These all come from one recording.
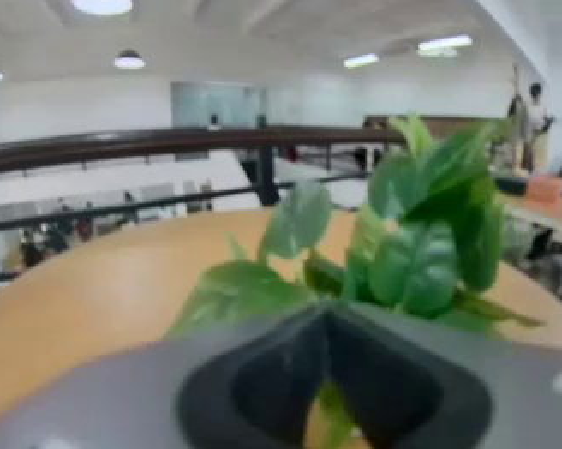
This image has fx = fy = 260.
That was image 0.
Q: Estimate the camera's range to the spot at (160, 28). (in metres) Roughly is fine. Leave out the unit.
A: 3.7
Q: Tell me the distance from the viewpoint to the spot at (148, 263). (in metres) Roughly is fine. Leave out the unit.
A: 0.5
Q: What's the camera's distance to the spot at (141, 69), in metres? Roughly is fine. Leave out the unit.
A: 4.0
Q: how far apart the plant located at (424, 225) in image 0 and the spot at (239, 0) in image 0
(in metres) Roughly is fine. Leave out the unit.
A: 5.0
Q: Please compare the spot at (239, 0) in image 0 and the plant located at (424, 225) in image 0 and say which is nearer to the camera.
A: plant located at (424, 225) in image 0
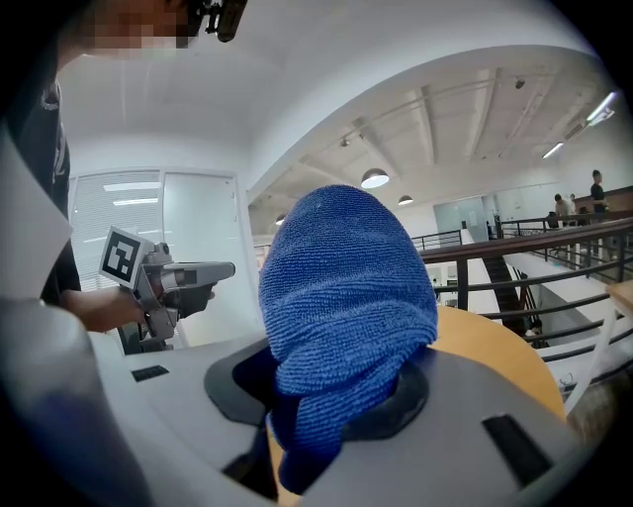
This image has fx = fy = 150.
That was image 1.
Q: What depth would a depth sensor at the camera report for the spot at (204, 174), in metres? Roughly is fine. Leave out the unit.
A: 1.5
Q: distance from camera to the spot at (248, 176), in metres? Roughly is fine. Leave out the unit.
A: 1.9
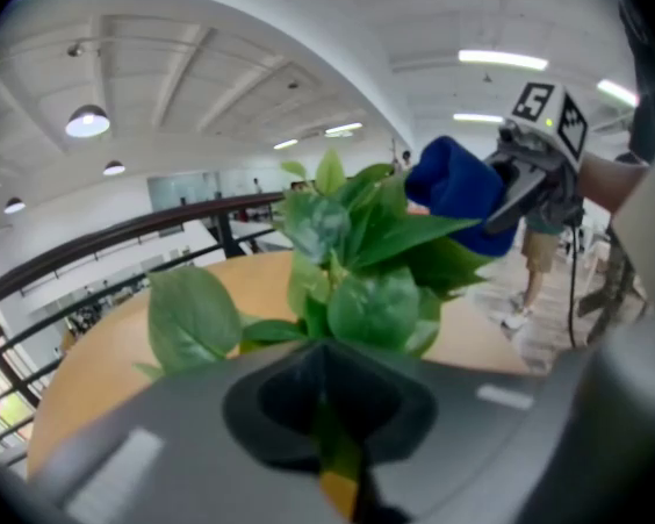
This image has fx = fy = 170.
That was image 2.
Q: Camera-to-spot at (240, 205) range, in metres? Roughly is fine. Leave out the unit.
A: 0.8
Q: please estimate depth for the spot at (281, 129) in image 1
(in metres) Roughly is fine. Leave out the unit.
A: 1.4
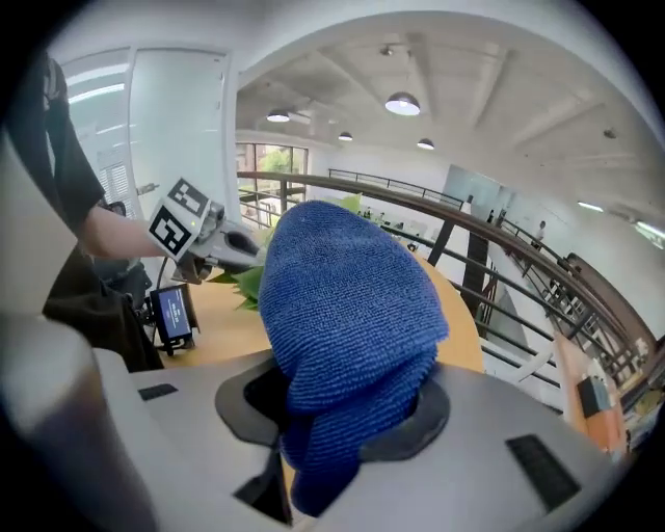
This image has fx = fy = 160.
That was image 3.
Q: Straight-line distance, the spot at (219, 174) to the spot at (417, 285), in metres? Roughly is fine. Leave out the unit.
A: 2.1
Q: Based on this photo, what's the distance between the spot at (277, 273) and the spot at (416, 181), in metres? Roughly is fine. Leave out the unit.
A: 5.6
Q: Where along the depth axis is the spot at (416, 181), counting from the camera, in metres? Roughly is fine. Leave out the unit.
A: 4.2
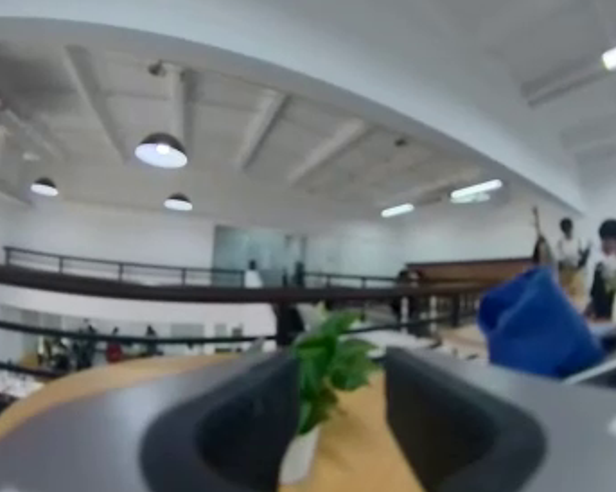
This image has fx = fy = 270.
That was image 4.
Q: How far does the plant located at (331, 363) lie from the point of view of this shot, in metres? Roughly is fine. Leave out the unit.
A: 0.4
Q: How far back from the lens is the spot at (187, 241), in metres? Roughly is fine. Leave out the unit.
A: 5.2
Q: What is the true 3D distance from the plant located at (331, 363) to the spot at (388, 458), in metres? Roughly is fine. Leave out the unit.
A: 0.2
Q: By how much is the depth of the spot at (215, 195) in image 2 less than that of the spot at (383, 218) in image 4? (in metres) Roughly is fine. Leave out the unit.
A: 1.9
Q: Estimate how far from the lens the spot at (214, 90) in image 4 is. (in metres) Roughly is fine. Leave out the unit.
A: 3.2
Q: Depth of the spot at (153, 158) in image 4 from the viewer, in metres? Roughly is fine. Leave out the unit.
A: 2.5
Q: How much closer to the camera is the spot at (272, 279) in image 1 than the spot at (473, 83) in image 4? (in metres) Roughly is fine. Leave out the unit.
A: 2.0
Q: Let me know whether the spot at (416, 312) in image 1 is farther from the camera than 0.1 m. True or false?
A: false
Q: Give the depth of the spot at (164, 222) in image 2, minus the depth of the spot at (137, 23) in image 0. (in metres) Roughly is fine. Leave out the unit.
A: -3.0
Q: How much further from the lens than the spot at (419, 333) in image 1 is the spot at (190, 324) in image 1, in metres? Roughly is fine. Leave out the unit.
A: 1.2
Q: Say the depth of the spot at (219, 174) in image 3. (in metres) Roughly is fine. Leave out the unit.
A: 1.3
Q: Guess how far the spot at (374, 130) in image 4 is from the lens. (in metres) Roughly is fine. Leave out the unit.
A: 3.6
